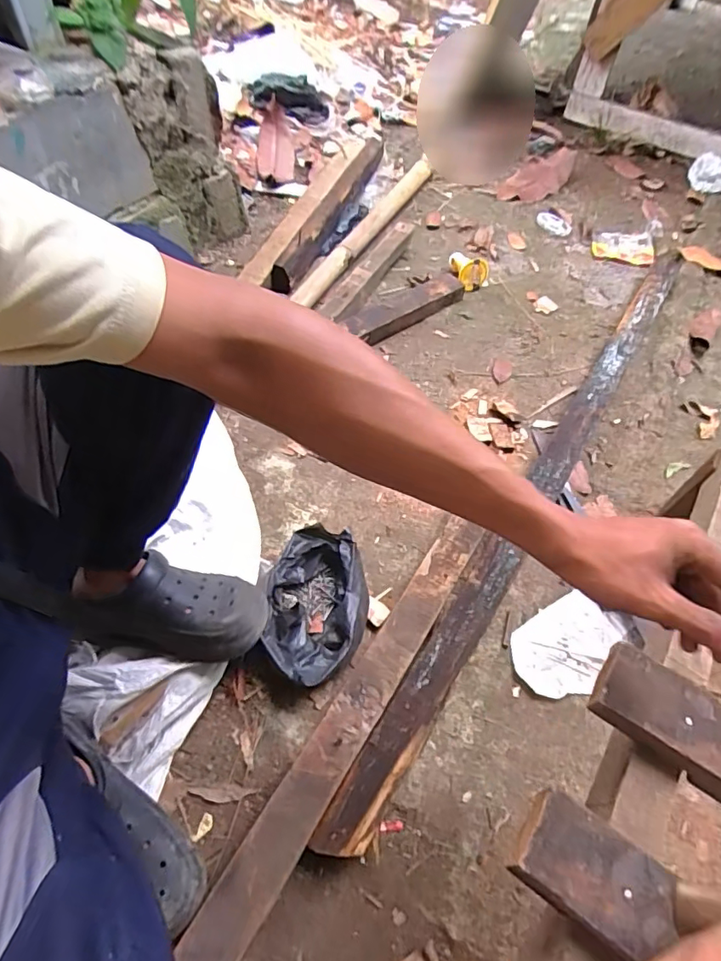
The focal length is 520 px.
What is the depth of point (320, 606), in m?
0.690
